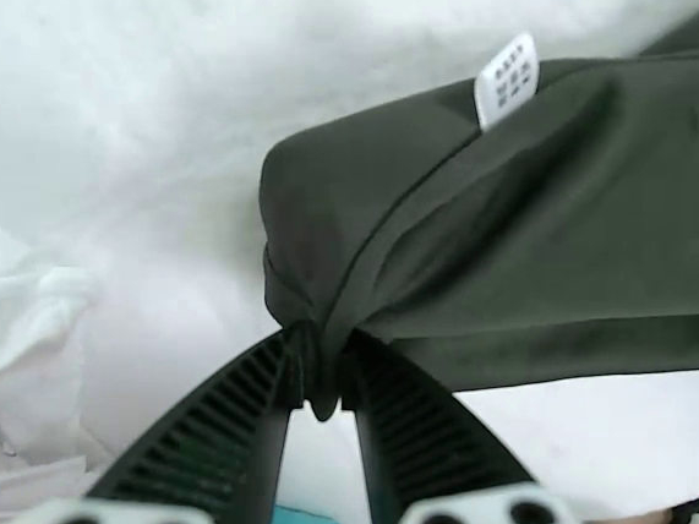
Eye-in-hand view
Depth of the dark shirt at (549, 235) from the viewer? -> 0.157 meters
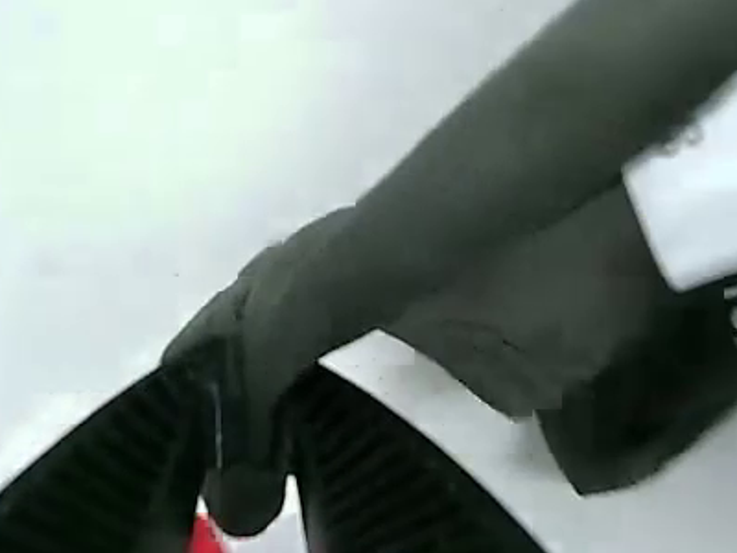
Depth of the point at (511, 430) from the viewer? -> 0.320 meters
